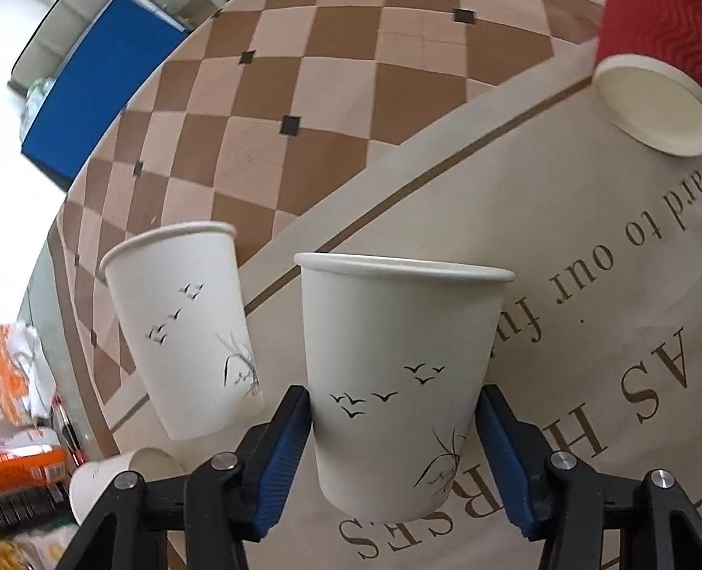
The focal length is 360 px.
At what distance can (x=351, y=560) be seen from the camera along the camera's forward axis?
0.155 meters

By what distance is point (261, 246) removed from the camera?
18.3 centimetres

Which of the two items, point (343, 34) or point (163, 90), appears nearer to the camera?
point (343, 34)

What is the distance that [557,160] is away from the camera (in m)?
0.134

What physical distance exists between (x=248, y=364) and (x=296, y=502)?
8.5 cm

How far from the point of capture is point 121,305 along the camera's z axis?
134 millimetres

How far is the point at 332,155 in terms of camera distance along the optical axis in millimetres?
172

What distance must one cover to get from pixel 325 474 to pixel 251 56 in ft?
0.818

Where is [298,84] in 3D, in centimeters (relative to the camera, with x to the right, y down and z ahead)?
(-3.4, -11.8, 18.5)

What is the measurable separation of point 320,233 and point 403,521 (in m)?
0.131

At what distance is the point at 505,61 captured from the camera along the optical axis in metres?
0.144

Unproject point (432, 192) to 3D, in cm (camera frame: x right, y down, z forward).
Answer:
(3.6, -4.2, 15.3)

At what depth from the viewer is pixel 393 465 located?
0.306 ft

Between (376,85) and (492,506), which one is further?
(376,85)

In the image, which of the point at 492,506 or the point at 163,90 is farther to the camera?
the point at 163,90

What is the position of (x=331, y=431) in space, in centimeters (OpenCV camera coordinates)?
(-0.7, 4.4, 10.1)

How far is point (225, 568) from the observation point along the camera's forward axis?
4.3 cm

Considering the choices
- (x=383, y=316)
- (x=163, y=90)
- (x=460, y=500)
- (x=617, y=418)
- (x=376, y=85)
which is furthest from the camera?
(x=163, y=90)

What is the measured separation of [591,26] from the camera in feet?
0.413

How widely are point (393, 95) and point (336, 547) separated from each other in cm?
24.5

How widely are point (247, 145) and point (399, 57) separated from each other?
0.100 m

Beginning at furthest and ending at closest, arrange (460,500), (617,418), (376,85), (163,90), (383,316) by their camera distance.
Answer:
1. (163,90)
2. (376,85)
3. (460,500)
4. (617,418)
5. (383,316)

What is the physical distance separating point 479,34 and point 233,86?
0.157 meters
